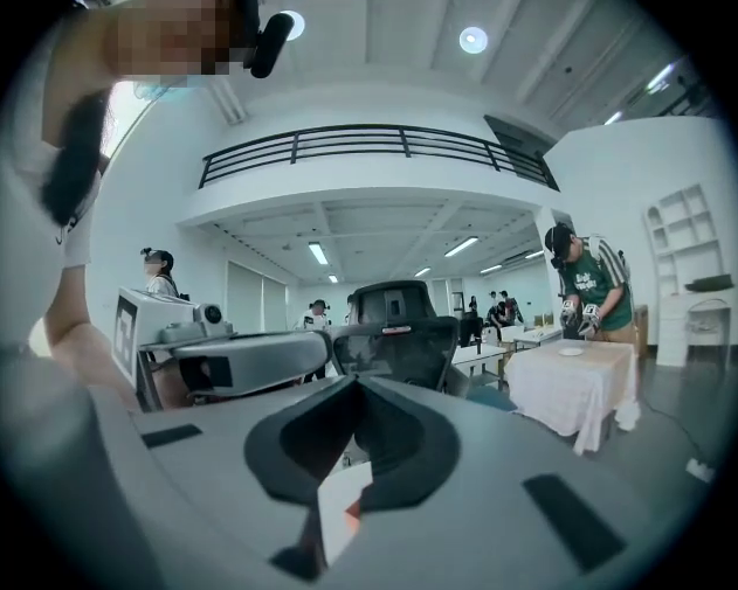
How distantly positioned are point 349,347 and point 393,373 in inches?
8.37

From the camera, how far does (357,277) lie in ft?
15.252

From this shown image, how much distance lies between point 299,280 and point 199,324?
480.4 cm

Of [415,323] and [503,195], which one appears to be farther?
[503,195]

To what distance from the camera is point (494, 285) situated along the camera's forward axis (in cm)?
469.2

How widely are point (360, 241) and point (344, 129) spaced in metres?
2.056

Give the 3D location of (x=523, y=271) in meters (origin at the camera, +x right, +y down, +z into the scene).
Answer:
(4.365, -0.642, 4.102)

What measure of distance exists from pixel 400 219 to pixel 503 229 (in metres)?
2.350

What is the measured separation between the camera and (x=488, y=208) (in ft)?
8.063

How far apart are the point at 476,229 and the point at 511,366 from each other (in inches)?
124.60

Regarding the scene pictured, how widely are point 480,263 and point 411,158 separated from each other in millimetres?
4223

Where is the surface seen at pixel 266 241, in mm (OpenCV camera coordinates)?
(-1992, -1047, 3043)

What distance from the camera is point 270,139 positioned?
5.843ft

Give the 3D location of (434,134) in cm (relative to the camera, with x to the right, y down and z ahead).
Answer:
(102.3, -242.4, 205.0)

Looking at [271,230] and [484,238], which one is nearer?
[271,230]

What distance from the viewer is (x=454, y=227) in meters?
3.173

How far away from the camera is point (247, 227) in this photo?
8.060 feet

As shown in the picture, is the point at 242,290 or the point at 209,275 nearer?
the point at 209,275

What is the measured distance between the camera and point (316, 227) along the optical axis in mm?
2777

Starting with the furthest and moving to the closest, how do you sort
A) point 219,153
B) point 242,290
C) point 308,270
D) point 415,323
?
point 308,270 → point 242,290 → point 219,153 → point 415,323

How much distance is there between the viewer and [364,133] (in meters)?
1.928

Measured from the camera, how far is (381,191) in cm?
175.4

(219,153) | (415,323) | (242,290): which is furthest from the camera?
(242,290)
